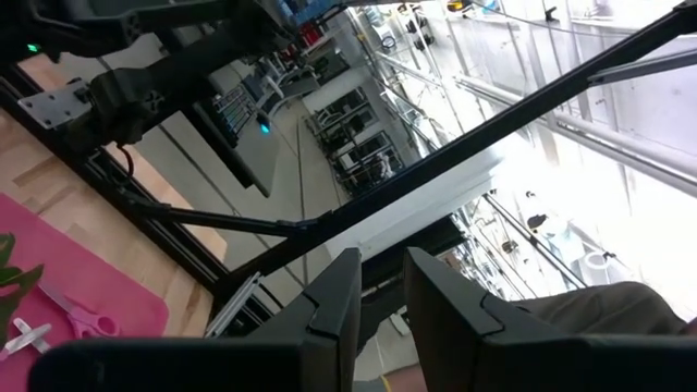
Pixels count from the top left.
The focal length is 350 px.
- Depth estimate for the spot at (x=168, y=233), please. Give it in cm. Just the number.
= 65.2
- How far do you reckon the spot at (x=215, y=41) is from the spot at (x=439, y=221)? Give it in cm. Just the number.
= 455.6
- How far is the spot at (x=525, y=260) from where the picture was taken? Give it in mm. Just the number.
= 4528
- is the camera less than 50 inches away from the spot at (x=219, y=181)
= no
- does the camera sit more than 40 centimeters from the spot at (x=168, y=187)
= yes
